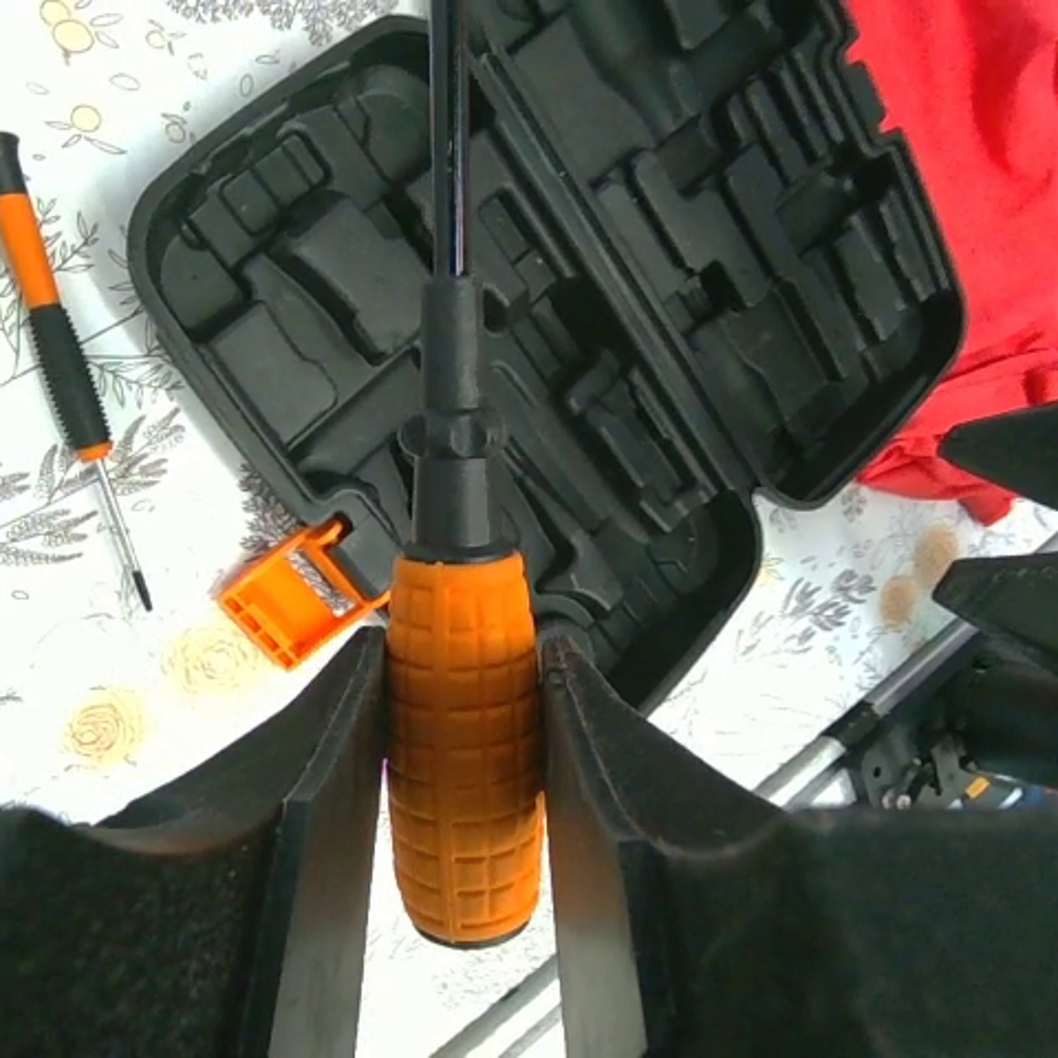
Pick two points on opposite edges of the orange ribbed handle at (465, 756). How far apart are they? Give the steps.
True span: about 6.1 cm
Edges: (465, 565), (465, 944)
Span in pixels = 944 - 565 = 379 px
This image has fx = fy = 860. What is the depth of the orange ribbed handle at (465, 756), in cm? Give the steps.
Distance = focal length * true span / span in pixels = 860 * 6.1 / 379 = 13.8 cm
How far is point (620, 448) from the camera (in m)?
0.33
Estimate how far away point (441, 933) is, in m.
0.14
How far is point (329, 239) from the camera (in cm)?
27.1
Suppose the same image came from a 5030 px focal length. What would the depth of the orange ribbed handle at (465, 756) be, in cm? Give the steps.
Distance = focal length * true span / span in pixels = 5030 * 6.1 / 379 = 81.0 cm
